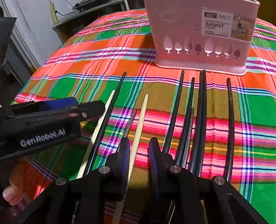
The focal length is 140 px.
Roughly how much farther back than the pink basket @ 199,27 is the spot at 199,75 (millimeters)? Tell me briefly.

That's about 43 mm.

Is it the spot at 125,104 or the spot at 50,45 that's closer to the camera? Tell me briefly.

The spot at 125,104 is closer.

Could you estimate how far the spot at 171,97 is from the camera (millimeters)? Tell me briefly.

Around 167 mm.

